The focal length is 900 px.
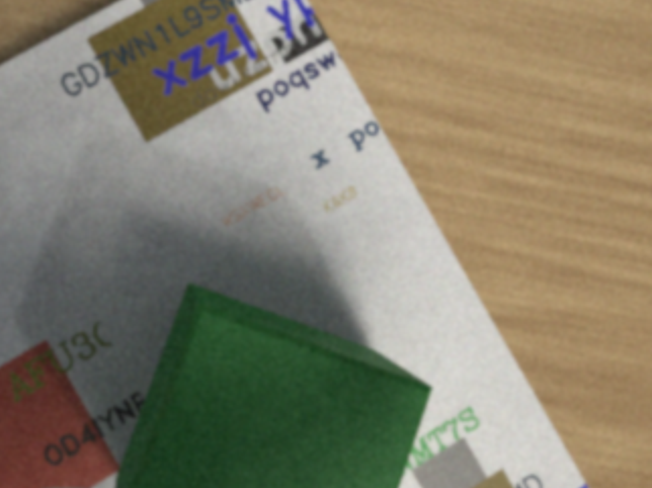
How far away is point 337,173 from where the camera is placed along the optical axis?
209 millimetres

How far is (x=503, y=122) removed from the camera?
230 mm

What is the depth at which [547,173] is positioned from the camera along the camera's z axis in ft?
0.762

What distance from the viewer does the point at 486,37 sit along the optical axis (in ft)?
0.748

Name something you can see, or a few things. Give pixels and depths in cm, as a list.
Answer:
- block [266, 458]: 16.2 cm
- book [100, 239]: 19.9 cm

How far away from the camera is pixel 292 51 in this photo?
8.09 inches

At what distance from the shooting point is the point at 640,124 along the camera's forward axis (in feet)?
0.777

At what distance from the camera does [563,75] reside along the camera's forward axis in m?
0.232
